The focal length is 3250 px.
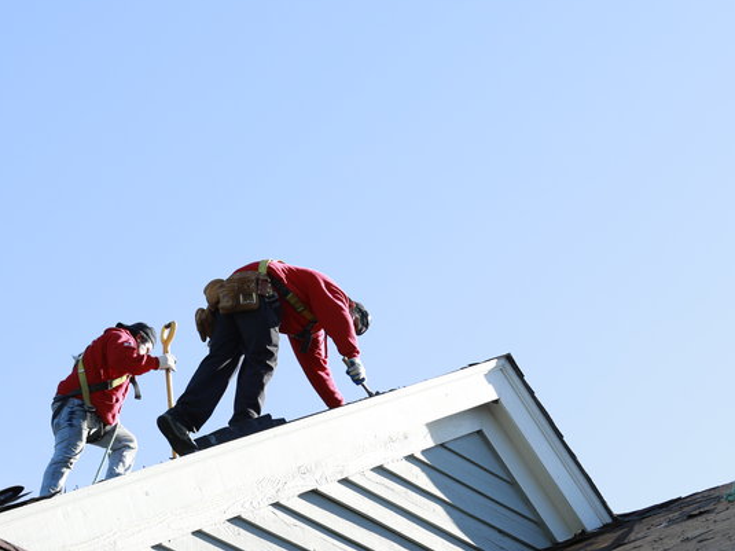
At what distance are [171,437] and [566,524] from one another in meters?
2.63

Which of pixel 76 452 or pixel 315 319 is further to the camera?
pixel 76 452

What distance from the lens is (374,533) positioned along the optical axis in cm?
1695

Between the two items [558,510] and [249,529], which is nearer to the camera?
[249,529]

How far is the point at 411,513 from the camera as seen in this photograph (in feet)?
57.2

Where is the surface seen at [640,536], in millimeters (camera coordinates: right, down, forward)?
(1423, 1359, 16877)

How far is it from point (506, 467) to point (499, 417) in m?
0.32

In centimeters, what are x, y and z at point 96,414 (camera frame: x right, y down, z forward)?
(-202, 104, 2435)

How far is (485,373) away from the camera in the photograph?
19.0m

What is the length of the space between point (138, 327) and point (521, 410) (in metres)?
5.86

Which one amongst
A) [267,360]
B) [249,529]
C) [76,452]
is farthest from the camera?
[76,452]

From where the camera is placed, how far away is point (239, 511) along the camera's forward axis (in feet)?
51.5

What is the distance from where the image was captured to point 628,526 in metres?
18.4

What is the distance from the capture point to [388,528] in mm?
17113

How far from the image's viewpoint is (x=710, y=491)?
1878 centimetres

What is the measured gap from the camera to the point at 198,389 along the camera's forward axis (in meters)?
18.6

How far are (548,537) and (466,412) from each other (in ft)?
2.98

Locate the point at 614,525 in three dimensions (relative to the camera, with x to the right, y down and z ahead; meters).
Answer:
(1.46, 1.48, 19.13)

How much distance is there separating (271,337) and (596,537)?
2207mm

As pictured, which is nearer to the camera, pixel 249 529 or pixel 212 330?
pixel 249 529

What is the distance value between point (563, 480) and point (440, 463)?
1404 millimetres

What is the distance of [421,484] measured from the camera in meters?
17.7

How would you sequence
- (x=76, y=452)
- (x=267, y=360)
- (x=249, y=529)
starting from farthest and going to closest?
1. (x=76, y=452)
2. (x=267, y=360)
3. (x=249, y=529)
